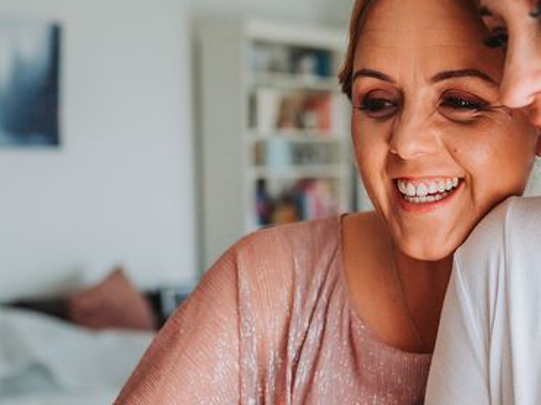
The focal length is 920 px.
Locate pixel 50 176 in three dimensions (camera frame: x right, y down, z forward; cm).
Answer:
(-122, -15, 510)

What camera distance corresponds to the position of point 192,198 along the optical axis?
591cm

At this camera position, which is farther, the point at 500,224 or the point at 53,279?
the point at 53,279

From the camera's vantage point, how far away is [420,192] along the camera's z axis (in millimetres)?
1163

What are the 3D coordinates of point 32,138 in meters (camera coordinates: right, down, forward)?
(-1.29, -0.35, 5.00)

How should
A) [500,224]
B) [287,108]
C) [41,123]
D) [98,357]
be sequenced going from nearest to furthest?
1. [500,224]
2. [98,357]
3. [41,123]
4. [287,108]

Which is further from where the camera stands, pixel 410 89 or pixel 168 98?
pixel 168 98

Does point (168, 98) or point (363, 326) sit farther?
point (168, 98)

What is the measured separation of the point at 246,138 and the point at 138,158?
680 millimetres

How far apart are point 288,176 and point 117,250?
1366 millimetres

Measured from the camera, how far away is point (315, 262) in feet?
4.26

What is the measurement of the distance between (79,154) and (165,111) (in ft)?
2.27

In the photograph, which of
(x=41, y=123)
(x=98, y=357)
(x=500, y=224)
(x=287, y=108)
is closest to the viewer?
(x=500, y=224)

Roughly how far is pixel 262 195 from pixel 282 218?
0.21m

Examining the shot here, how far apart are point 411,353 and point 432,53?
0.39 meters

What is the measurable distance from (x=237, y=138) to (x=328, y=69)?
42.8 inches

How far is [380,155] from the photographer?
47.0 inches

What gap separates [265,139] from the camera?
6.03m

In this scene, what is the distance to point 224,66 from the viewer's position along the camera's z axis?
5741 mm

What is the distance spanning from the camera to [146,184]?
561 cm

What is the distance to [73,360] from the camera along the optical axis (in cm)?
383

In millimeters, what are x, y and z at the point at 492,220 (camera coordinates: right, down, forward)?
(264, 21, 1100)

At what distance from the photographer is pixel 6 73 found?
4.86 metres
